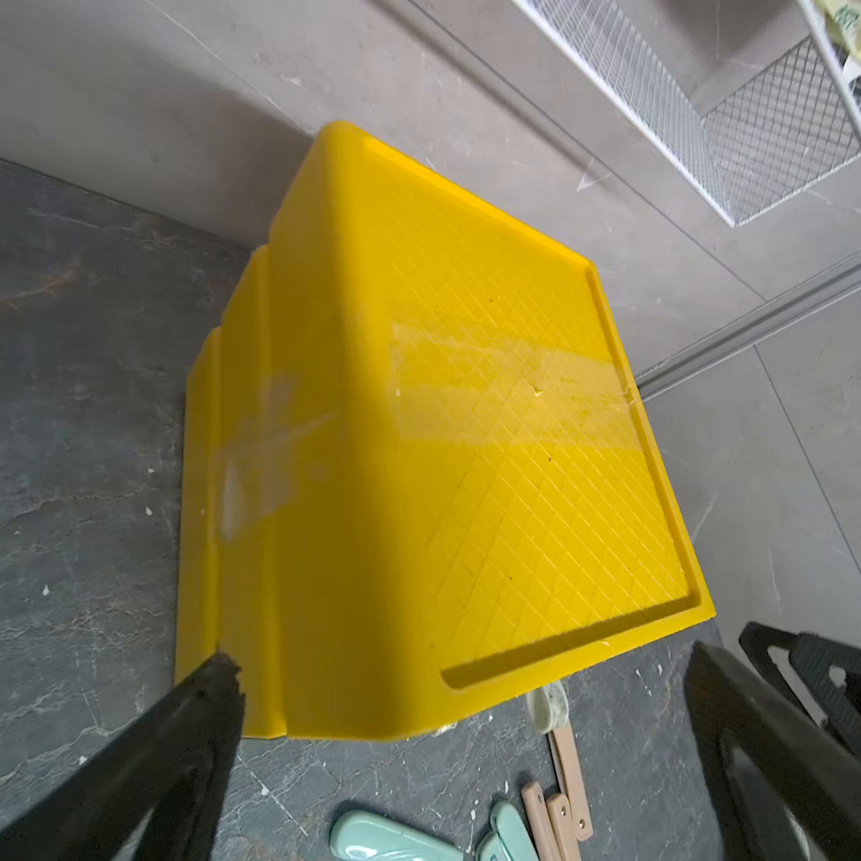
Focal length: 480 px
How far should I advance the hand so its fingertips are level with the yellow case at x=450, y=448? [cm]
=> ~7.6 centimetres
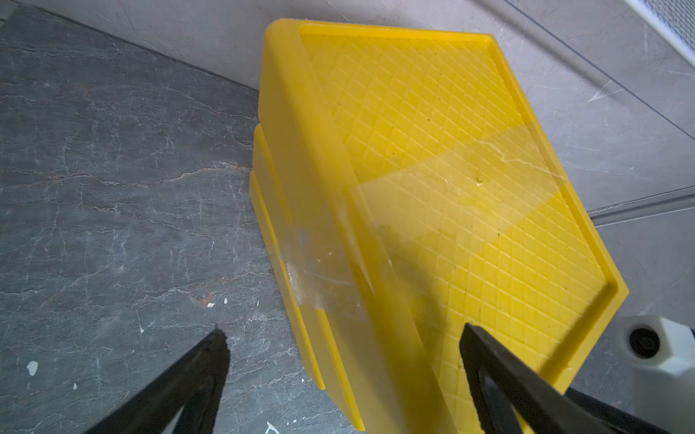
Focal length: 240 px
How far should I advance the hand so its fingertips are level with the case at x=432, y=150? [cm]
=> ~6.7 centimetres
